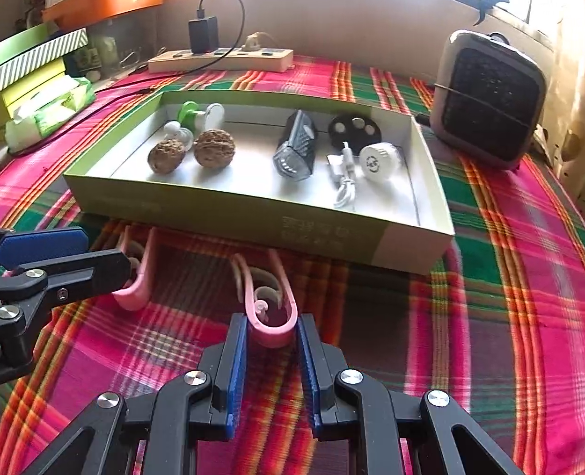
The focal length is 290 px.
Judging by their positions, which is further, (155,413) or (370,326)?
(370,326)

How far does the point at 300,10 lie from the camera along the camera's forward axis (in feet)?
1.448

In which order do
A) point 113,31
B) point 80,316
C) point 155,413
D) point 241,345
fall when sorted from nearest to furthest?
point 155,413, point 241,345, point 80,316, point 113,31

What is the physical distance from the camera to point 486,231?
0.186m

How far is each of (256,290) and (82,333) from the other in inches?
3.84

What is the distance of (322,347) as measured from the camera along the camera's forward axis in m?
0.094

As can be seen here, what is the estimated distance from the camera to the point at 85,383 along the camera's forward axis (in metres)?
0.099

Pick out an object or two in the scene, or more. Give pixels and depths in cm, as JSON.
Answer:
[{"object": "box", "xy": [318, 231], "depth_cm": 14.4}]

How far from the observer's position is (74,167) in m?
0.151

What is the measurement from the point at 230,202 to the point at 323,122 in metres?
0.147

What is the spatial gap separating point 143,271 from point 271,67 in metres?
0.383

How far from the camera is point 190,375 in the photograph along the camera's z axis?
0.242 ft

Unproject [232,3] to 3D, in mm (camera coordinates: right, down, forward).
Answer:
(-112, -493, 446)

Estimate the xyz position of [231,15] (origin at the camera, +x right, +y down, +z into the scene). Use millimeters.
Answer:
(-115, -471, 466)

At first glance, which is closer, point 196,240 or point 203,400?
point 203,400

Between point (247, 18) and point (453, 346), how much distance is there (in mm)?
640

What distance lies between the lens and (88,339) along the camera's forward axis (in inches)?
4.48

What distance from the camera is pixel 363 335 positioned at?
0.130 metres
